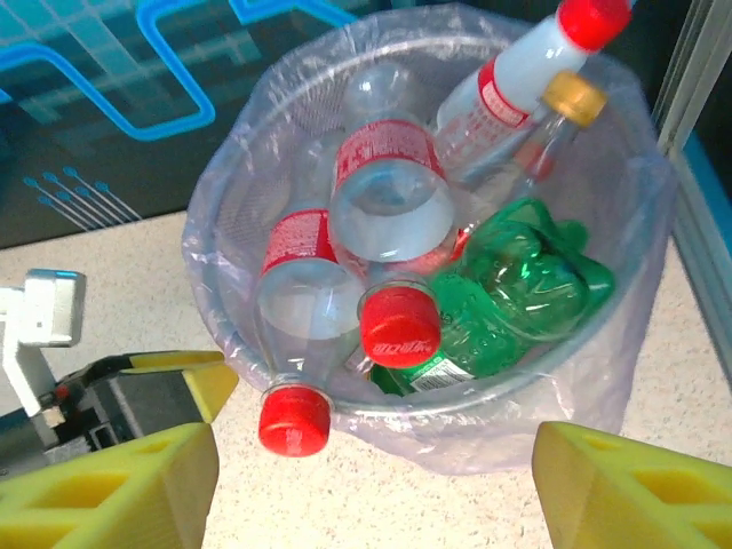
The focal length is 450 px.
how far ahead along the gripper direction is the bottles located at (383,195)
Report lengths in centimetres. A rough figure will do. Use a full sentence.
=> Along the tool axis, the bottles located at (383,195) sits beyond the tool tip by 14 cm.
